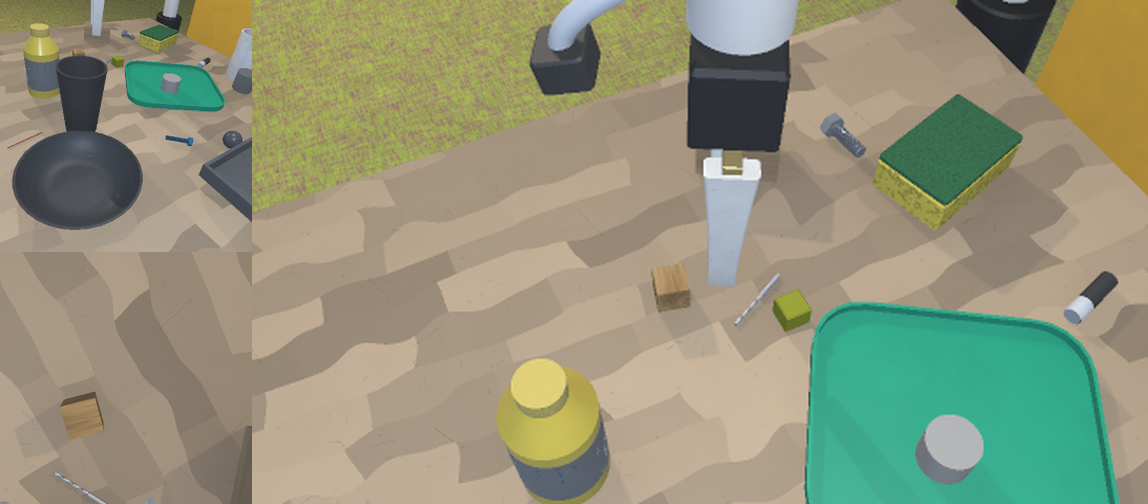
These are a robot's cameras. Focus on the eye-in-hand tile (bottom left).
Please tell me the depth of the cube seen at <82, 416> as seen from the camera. 186 millimetres
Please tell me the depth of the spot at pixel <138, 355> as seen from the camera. 209 millimetres
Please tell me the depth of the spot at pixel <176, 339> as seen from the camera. 211 millimetres
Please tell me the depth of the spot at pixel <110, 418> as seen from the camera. 213 millimetres
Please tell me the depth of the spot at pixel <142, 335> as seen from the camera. 208 millimetres
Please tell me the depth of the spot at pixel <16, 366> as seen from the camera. 202 millimetres
